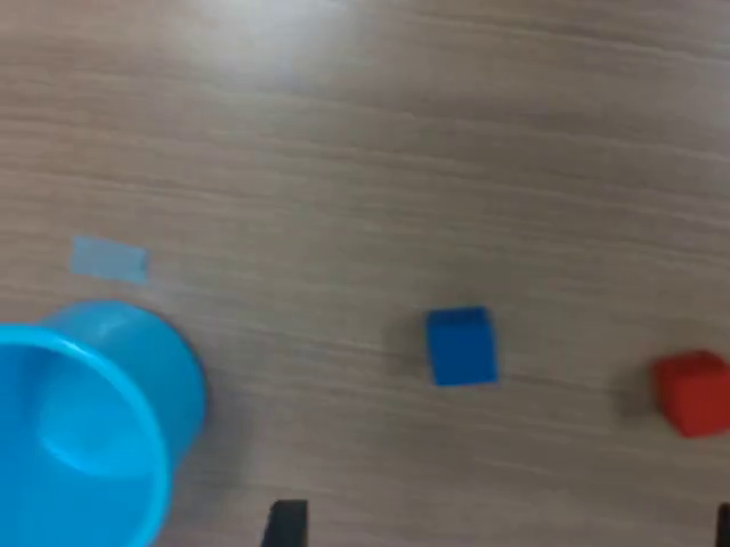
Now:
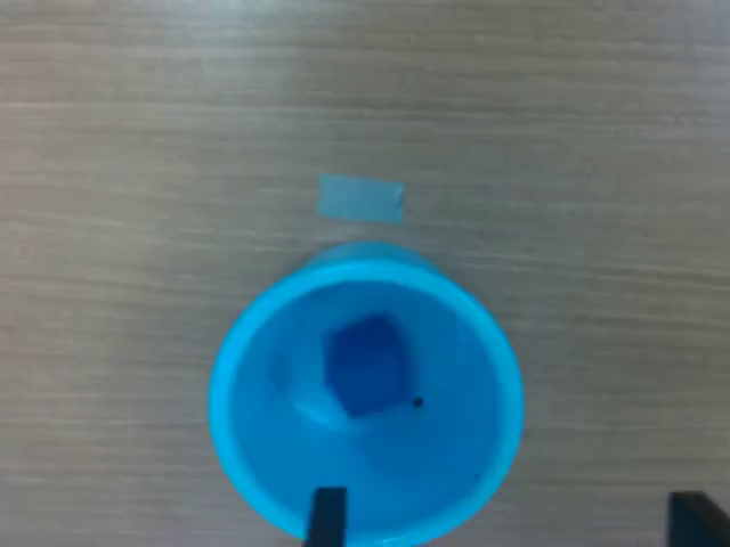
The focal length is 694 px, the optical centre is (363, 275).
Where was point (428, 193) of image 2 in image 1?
[168, 260]
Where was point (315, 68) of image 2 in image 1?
[70, 145]
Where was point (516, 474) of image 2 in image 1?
[246, 519]
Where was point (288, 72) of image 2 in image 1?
[46, 146]
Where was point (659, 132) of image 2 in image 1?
[367, 228]
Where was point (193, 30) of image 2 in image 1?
out of view
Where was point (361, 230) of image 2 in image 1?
[109, 287]
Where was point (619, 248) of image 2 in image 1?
[336, 325]
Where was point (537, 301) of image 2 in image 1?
[265, 364]
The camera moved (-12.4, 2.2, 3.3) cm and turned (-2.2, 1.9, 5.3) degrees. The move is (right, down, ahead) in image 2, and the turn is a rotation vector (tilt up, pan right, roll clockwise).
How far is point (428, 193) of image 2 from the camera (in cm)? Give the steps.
Match in image 1: (168, 260)
Lens distortion: small
Corrected for the turn = (168, 260) rotated by (2.2, -1.9, -5.3) degrees = (141, 252)
Disparity in x = 141 - 428 = -287 px
Pixels from centre = 141 - 363 = -222 px
Depth = (focal length * move right - pixels from centre * move ahead) / disparity = (694 * (-12.4) - (-222) * 3.3) / (-287) = (-8605.6 - (-732.6)) / (-287) = -7873 / (-287) = 27.4 cm
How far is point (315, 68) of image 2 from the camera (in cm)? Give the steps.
Match in image 1: (70, 145)
Lens distortion: small
Corrected for the turn = (70, 145) rotated by (2.2, -1.9, -5.3) degrees = (28, 144)
Disparity in x = 28 - 315 = -287 px
Pixels from centre = 28 - 363 = -335 px
Depth = (focal length * move right - pixels from centre * move ahead) / disparity = (694 * (-12.4) - (-335) * 3.3) / (-287) = (-8605.6 - (-1105.5)) / (-287) = -7500.1 / (-287) = 26.1 cm
